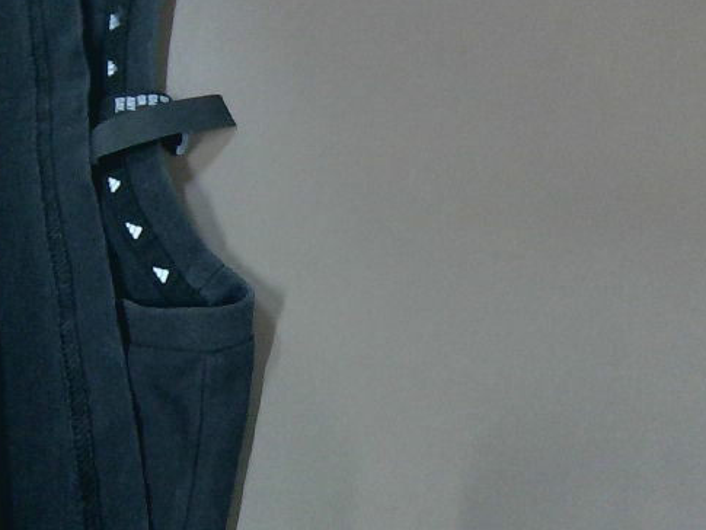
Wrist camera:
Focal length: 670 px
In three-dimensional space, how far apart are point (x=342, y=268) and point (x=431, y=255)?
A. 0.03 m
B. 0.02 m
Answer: A
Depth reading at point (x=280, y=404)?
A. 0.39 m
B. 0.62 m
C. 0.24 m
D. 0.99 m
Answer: C
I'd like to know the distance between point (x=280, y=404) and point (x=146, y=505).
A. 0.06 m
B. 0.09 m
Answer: A
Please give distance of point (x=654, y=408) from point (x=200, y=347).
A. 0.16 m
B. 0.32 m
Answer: A
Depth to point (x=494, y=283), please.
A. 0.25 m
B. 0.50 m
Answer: A
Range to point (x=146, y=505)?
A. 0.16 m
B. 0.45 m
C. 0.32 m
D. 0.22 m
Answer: D
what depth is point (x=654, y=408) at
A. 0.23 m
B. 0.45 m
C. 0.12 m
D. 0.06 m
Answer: A
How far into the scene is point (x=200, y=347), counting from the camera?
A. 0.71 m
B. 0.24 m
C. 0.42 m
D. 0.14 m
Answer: B
